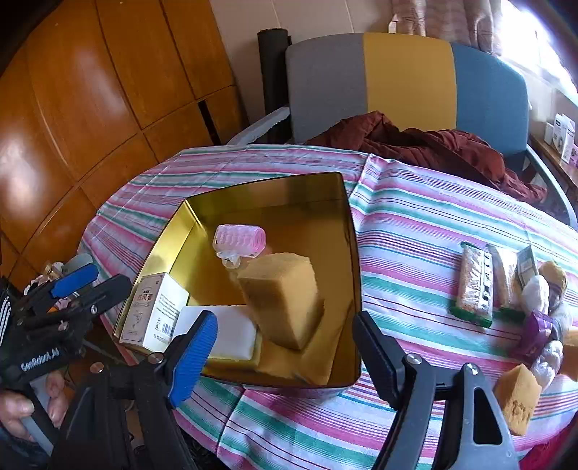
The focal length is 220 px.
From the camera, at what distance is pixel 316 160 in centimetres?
44.8

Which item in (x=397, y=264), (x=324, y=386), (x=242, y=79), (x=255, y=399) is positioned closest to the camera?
(x=324, y=386)

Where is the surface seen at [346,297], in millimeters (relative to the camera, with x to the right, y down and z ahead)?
(70, 50, 237)

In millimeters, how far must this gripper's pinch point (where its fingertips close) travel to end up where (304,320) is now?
66

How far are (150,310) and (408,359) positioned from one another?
24.5 cm

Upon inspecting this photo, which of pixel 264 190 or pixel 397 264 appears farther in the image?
pixel 264 190

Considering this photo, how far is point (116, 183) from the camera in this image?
736 mm

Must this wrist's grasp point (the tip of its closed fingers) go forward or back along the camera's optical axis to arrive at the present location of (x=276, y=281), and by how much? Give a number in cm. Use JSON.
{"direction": "forward", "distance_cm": 3.3}

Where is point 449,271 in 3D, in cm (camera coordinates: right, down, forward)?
(20.8, 2.4, 22.2)

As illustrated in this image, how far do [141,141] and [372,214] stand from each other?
103.2 centimetres

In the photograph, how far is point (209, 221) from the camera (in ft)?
1.286

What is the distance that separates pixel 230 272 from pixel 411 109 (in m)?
0.902

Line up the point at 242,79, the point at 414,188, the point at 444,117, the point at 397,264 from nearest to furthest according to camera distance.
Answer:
the point at 397,264 < the point at 414,188 < the point at 444,117 < the point at 242,79

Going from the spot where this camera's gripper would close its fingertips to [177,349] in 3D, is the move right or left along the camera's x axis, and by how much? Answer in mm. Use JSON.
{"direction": "left", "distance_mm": 46}

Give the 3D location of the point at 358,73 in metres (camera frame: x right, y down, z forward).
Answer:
(0.308, -0.737, 0.658)

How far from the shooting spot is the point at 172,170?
2.161ft

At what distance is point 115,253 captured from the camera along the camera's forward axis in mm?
420

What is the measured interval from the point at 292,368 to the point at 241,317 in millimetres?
73

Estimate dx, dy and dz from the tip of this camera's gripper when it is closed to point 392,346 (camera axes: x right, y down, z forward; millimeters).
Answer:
(44, 3, -51)

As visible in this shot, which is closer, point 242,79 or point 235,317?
point 235,317

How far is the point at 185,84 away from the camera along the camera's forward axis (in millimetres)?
853

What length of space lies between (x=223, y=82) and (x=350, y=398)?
156.6 centimetres

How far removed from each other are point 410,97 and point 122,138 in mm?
1222

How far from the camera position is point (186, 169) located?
61.5 cm

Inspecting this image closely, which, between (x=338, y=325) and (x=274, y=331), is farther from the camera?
(x=338, y=325)

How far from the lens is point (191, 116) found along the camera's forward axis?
97.8 cm

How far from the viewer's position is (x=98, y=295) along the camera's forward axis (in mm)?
107
